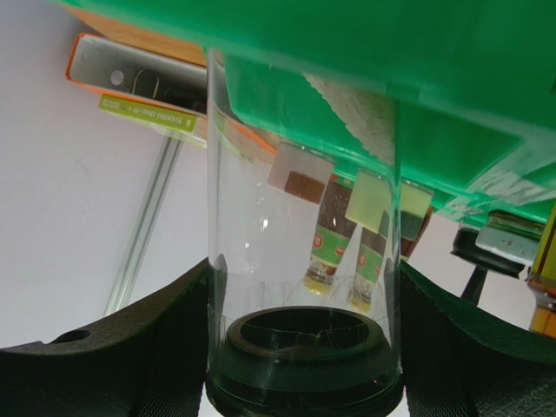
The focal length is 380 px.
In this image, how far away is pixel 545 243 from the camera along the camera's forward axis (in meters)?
0.116

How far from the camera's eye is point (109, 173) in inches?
28.53

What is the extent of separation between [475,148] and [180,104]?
1.875 feet

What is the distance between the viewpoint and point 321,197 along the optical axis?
100 mm

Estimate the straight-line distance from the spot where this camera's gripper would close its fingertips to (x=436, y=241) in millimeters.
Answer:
589

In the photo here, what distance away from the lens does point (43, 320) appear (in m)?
0.699

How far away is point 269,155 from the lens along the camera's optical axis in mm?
100

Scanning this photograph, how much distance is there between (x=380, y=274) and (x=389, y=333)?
1.7 centimetres

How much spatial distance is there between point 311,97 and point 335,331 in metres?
0.060

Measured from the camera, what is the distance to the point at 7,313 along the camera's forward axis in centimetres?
63.1

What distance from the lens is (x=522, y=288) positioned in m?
0.624

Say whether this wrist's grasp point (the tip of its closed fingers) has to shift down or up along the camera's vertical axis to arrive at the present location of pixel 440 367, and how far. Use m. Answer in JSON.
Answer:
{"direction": "down", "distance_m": 0.017}

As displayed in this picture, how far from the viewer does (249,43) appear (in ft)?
0.259

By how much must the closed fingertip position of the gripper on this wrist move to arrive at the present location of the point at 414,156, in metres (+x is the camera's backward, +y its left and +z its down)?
(-0.018, -0.050, -0.043)

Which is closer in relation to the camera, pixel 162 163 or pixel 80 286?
pixel 80 286

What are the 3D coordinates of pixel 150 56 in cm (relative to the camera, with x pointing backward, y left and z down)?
(-54.1, 17.6, -21.3)

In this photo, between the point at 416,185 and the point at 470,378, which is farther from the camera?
the point at 416,185

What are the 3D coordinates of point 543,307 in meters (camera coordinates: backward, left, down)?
(-0.115, -0.087, 0.033)

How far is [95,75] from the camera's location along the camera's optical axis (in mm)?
569

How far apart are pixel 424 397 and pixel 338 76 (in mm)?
84

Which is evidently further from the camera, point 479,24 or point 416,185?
point 416,185

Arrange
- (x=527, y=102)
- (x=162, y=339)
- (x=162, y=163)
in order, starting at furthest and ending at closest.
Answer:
(x=162, y=163)
(x=162, y=339)
(x=527, y=102)

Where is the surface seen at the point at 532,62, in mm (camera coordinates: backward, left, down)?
(-69, -50, -29)

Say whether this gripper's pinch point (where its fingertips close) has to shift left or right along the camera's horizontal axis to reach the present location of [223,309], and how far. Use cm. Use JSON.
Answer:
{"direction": "left", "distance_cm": 2.7}

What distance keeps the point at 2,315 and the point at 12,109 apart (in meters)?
0.324

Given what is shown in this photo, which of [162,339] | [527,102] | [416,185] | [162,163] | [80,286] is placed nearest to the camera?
[527,102]

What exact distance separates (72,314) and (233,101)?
79.1cm
